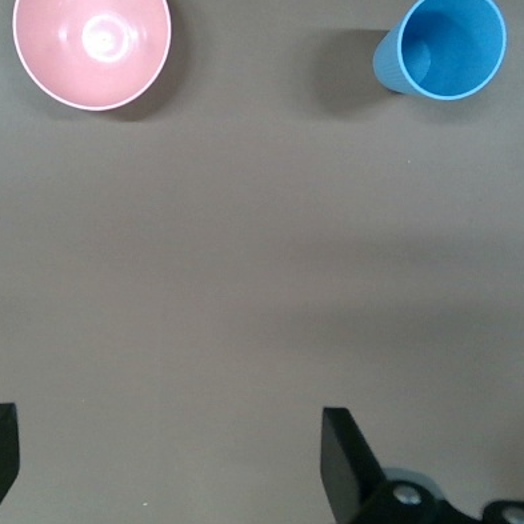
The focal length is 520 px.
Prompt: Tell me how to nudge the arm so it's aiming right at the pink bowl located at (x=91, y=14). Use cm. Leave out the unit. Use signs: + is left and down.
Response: [9.4, -22.1]

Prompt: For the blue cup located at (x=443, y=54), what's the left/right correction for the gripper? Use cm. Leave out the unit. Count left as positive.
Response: -22.7

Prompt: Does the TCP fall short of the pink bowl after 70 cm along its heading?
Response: no

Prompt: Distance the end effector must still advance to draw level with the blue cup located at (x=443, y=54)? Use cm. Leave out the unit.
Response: 32.4

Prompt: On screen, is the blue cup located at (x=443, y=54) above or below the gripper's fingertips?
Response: above

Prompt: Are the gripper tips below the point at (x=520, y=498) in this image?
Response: no

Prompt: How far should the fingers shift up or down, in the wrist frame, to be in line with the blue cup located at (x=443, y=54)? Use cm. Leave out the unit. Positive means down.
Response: -18.4

